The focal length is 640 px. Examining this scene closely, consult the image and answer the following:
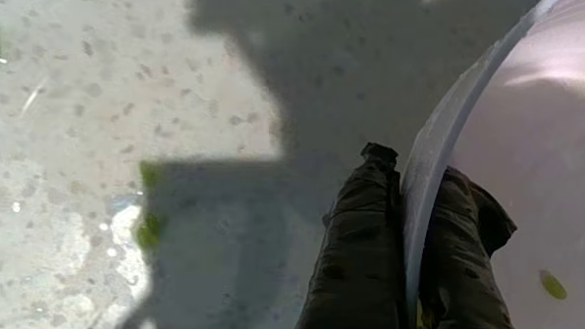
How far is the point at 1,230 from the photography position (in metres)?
0.186

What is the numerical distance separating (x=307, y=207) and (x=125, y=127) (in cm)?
5.8

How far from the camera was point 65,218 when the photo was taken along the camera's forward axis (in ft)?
0.619

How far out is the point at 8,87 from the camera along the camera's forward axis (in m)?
0.186

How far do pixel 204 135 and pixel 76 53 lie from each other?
0.042 metres

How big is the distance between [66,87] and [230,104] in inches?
1.81

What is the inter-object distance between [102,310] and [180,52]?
7.9 centimetres

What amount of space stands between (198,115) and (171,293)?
5.4cm

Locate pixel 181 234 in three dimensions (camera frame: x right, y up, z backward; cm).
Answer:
(-3.3, -2.1, -19.3)

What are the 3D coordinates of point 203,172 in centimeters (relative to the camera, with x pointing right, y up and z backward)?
(-2.6, -0.3, -19.3)

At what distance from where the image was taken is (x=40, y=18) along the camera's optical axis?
0.186 meters

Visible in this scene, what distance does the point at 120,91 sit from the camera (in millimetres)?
190

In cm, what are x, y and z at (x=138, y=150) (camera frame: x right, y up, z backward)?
(-4.5, 0.3, -19.1)

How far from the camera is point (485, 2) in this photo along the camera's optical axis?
0.201 metres

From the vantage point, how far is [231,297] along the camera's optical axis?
0.642 ft

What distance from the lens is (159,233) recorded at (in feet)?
0.631

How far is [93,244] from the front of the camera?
19.0 cm
